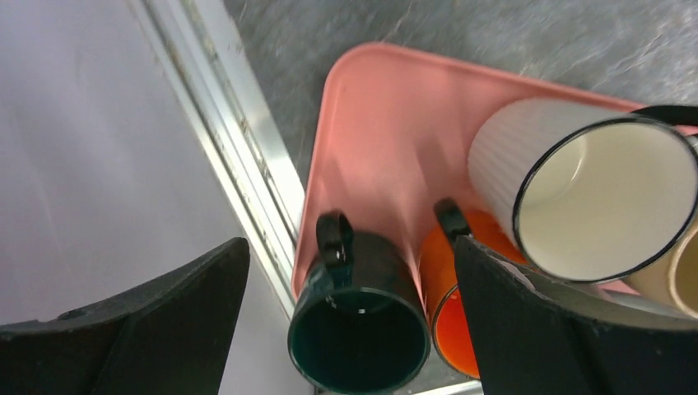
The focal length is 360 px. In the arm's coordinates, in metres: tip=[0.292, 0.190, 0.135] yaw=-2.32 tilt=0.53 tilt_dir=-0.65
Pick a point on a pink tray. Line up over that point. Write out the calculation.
Pink tray: at (411, 100)
Going straight down, the gripper lands at: (360, 166)
Gap right in the image ≈ 0.035 m
Gap up in the image ≈ 0.048 m
Image right, in the arm's axes = (cos(yaw), sin(yaw)) = (cos(-2.32), sin(-2.32)) = (-0.681, -0.732)
Image up, in the arm's axes = (-sin(yaw), cos(yaw)) = (0.732, -0.681)
Move = gap right · image right + gap up · image up = 0.035 · (-0.681, -0.732) + 0.048 · (0.732, -0.681) = (0.011, -0.058) m
Target = tip + move = (0.292, 0.190) + (0.011, -0.058) = (0.303, 0.132) m
Length of the move = √(0.011² + (-0.058)²) = 0.059 m
Lined up to begin with (within 0.02 m)? 0.059 ≥ 0.02, so no
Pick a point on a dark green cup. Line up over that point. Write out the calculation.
Dark green cup: at (360, 346)
Going straight down, the gripper lands at: (360, 166)
Gap right in the image ≈ 0.001 m
Gap up in the image ≈ -0.120 m
Image right, in the arm's axes = (cos(yaw), sin(yaw)) = (cos(-2.32), sin(-2.32)) = (-0.681, -0.732)
Image up, in the arm's axes = (-sin(yaw), cos(yaw)) = (0.732, -0.681)
Move = gap right · image right + gap up · image up = 0.001 · (-0.681, -0.732) + (-0.120) · (0.732, -0.681) = (-0.089, 0.081) m
Target = tip + move = (0.292, 0.190) + (-0.089, 0.081) = (0.203, 0.271) m
Length of the move = √((-0.089)² + 0.081²) = 0.120 m
Lined up to begin with (within 0.02 m)? 0.120 ≥ 0.02, so no
